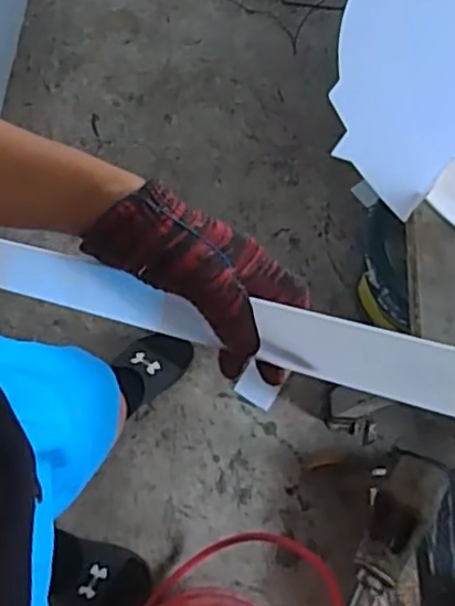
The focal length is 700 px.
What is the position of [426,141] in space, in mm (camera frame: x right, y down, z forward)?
(353, -290, 1203)

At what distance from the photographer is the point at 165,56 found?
1.68 m

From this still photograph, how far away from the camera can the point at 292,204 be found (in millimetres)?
1604

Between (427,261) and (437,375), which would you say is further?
(427,261)

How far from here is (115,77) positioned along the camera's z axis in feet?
5.36

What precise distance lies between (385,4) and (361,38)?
0.235ft

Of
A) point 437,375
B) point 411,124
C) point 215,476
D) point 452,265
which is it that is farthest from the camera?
point 215,476

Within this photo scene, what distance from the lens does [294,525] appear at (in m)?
1.42

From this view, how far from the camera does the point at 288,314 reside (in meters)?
0.41

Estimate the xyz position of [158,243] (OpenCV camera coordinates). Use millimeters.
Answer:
(-40, -37, 407)

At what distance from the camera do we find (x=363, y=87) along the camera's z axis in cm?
119.0

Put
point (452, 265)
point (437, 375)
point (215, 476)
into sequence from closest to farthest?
point (437, 375), point (452, 265), point (215, 476)

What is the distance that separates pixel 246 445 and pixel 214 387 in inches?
5.03

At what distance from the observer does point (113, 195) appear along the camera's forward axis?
0.41 m

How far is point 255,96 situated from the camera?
5.303 feet

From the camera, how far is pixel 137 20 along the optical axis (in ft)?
5.48

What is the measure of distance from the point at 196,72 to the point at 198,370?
2.347ft

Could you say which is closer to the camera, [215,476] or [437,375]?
[437,375]

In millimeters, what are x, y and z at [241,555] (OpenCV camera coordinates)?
(27, 459, 1407)

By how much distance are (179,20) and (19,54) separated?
0.41 m

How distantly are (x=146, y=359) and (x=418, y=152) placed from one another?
2.159 ft

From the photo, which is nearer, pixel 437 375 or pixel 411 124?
pixel 437 375

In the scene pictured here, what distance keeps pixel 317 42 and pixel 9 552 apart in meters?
1.47
